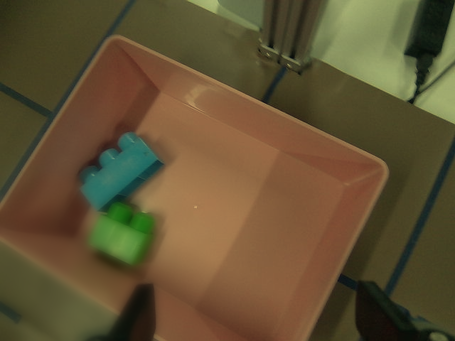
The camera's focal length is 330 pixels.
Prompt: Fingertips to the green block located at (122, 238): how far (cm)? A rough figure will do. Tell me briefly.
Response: 27 centimeters from the fingertips.

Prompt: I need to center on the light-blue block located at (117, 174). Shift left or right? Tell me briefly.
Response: Going by the photo, left.

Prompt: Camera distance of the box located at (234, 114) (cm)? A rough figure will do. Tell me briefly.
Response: Somewhere near 38 centimeters.

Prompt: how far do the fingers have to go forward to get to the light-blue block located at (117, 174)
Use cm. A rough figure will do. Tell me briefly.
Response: Something like 24 centimeters.

